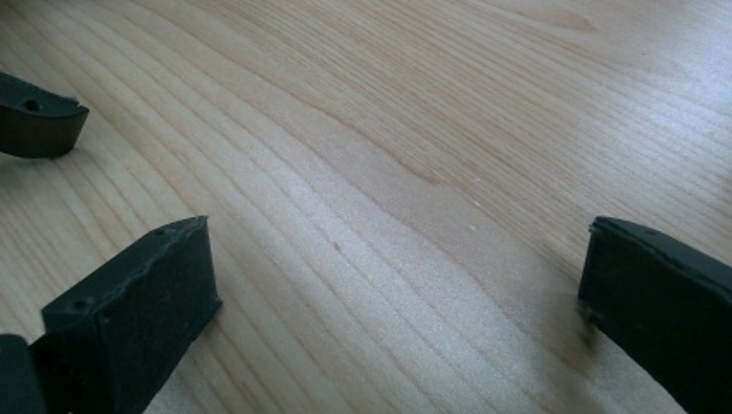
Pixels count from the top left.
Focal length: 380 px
Q: distance between the point at column 651, row 304 and the point at column 306, row 61? Answer in centimeters. Just the number.
12
In the actual world, the point at column 496, row 338 is how far from the point at column 211, row 149? Answer in centimeters. Just the number.
10
Would you say the point at column 651, row 304 is behind the point at column 244, row 356, depth-wise, from the camera's view? (yes/no)
no
what is distance between the point at column 244, row 356 and the point at column 320, row 390
Answer in centimeters. Just the number.
2
